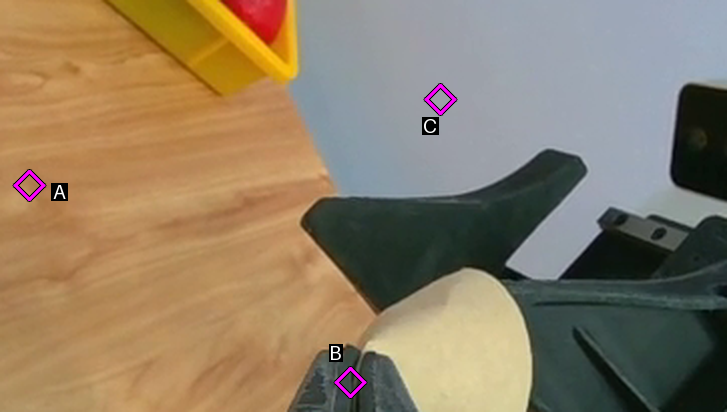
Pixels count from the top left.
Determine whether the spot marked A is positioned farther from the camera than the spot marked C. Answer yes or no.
No.

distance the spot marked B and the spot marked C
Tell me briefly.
678 mm or so.

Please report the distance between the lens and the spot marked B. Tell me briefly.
Somewhere near 126 mm.

